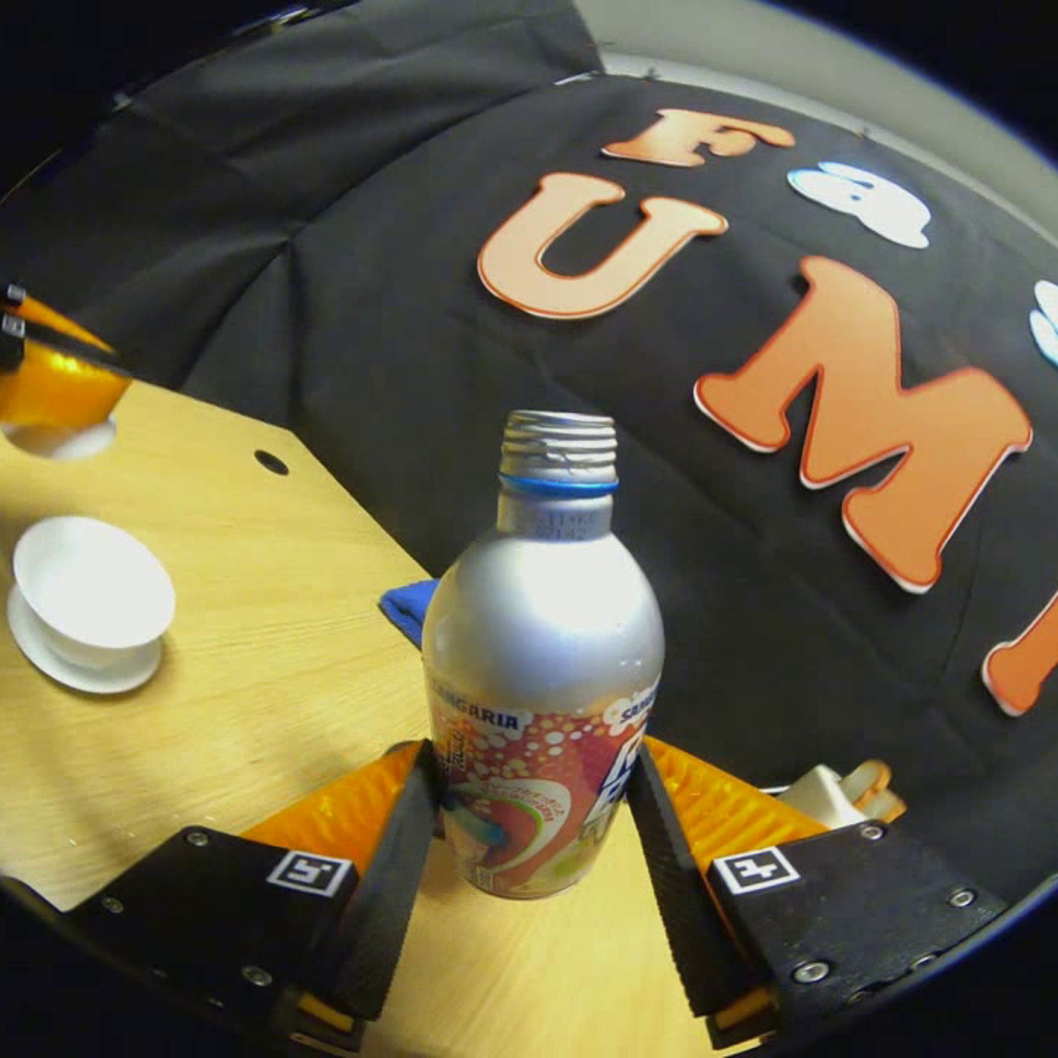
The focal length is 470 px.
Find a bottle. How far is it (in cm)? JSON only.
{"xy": [545, 641], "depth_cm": 8.9}
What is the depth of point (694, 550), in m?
0.472
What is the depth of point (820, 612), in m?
0.419
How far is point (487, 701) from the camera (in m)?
0.092
